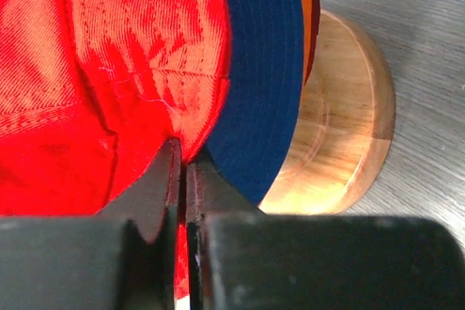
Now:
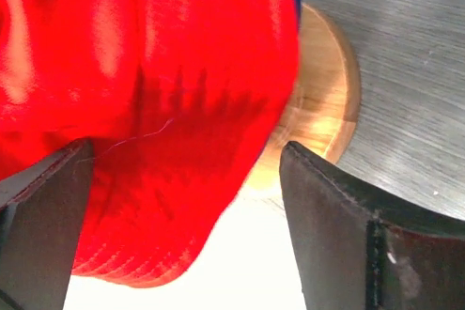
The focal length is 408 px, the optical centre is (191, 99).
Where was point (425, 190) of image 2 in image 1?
[457, 234]
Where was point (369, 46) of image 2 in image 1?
[402, 66]
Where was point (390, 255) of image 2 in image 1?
on the gripper
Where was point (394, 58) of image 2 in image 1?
[428, 80]
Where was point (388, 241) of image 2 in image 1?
on the gripper
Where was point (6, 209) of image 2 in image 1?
on the gripper
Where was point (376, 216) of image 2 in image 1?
on the gripper
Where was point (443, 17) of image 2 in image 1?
out of view
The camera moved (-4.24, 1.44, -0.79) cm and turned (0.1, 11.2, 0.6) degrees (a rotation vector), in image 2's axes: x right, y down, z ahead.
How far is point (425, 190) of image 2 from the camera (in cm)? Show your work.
Same point in image 1: (457, 234)
Lens distortion: small
With the camera's turn undone = (457, 234) rotated by (-0.1, -11.2, -0.6) degrees = (356, 219)
Shift in x = 356 − 425 = -69 px
Pixels from centre = 356 − 191 = 165 px
Depth = (focal length × move right − pixels from centre × move ahead) ÷ shift = (408 × (-4.24) − 165 × (-0.79)) ÷ (-69) = (-1729.92 − (-130.35)) ÷ (-69) = -1599.57 ÷ (-69) = 23.2 cm
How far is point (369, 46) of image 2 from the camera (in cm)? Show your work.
Same point in image 1: (402, 66)
Lens distortion: small
With the camera's turn undone = (402, 66) rotated by (-0.1, -11.2, -0.6) degrees = (309, 68)
Shift in x = 309 − 369 = -60 px
Pixels from centre = 309 − 191 = 118 px
Depth = (focal length × move right − pixels from centre × move ahead) ÷ shift = (408 × (-4.24) − 118 × (-0.79)) ÷ (-60) = (-1729.92 − (-93.22)) ÷ (-60) = -1636.7 ÷ (-60) = 27.3 cm
